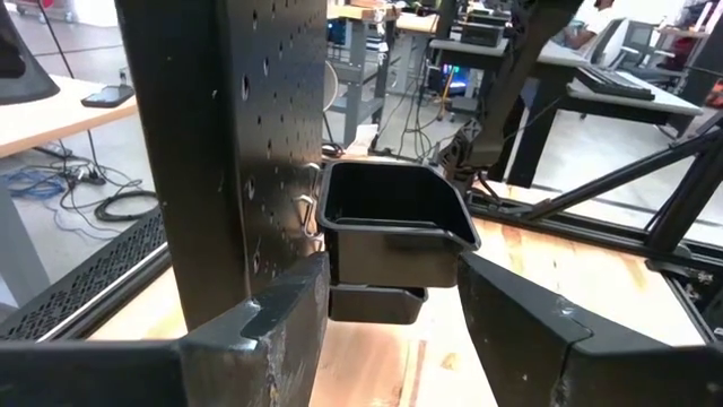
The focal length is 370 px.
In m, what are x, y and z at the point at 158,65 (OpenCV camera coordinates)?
(-0.055, -0.038, 0.096)

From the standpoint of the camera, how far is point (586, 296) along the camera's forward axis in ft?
1.82

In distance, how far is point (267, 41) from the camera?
0.435ft

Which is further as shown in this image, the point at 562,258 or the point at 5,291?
the point at 5,291

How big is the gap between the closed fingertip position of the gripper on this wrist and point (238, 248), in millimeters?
56

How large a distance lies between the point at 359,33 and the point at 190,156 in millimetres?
2206

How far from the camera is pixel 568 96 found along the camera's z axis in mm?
1110

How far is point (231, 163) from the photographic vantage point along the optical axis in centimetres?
11.3

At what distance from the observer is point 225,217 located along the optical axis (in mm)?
119

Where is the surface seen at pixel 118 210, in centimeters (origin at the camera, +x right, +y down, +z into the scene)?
(-131.8, 2.1, 193.9)

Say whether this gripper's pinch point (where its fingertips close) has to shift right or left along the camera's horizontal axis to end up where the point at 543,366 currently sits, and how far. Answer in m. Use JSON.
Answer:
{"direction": "right", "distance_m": 0.022}

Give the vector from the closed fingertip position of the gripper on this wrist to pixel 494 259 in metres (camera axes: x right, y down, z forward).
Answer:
(0.208, 0.069, 0.504)

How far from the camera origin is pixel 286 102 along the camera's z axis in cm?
17.5

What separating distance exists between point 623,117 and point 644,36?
2.80 m

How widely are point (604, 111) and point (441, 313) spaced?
98.3cm

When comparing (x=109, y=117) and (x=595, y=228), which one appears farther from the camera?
(x=109, y=117)

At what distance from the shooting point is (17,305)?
1.27 metres

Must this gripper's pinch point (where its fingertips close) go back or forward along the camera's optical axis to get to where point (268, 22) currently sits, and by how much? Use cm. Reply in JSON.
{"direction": "forward", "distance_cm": 2.2}

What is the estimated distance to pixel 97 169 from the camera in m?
2.27

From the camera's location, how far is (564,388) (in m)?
0.06

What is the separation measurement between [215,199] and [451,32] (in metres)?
1.23

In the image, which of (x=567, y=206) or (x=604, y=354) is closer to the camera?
(x=604, y=354)

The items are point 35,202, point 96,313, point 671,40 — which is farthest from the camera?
point 671,40

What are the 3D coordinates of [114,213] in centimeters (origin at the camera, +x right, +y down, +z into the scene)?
(-132.7, 3.3, 192.4)

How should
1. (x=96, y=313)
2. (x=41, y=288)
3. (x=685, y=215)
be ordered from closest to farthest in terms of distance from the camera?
(x=96, y=313) < (x=685, y=215) < (x=41, y=288)

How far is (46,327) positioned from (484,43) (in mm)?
1269

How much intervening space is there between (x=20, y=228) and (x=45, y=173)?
1372mm
